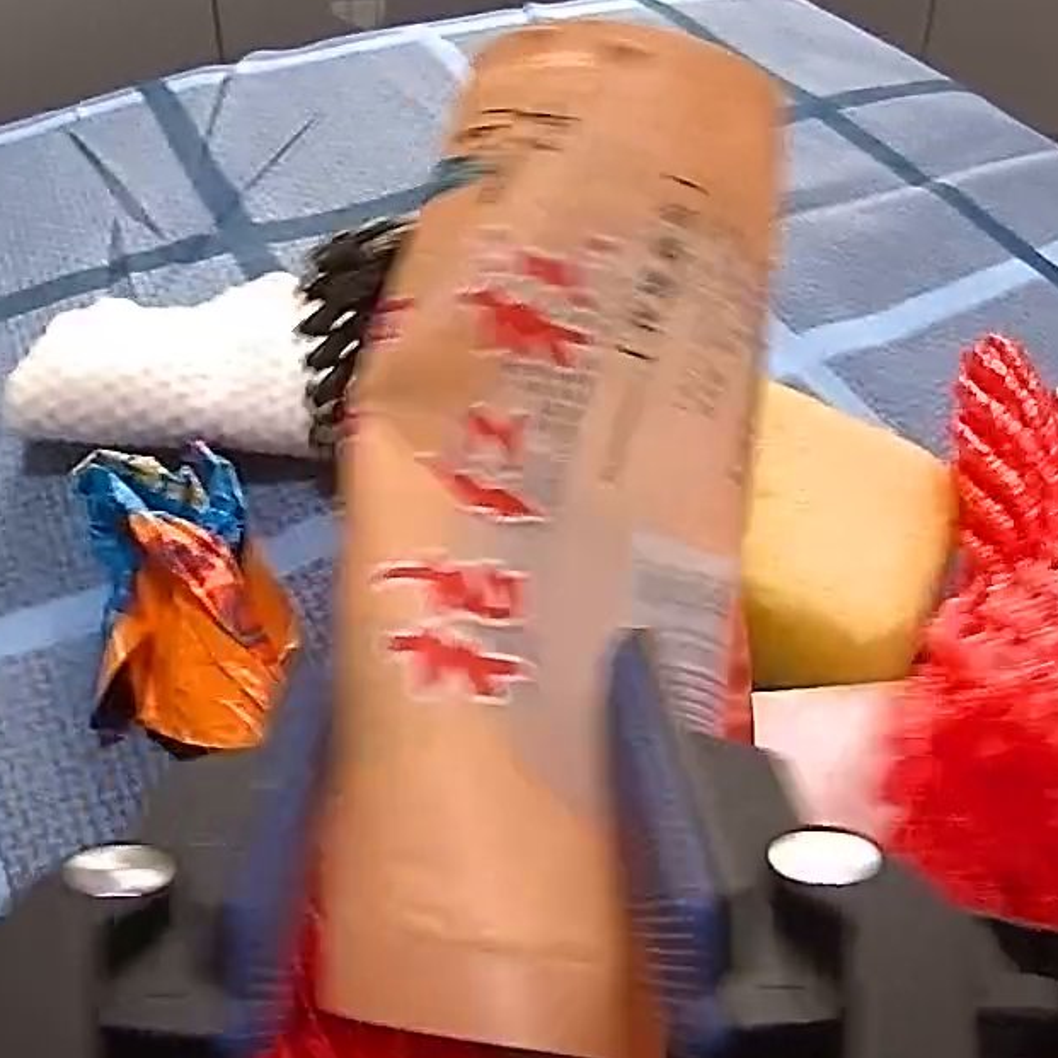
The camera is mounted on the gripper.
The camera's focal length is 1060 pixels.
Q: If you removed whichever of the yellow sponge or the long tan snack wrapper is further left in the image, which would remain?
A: the yellow sponge
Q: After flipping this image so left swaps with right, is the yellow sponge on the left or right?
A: left
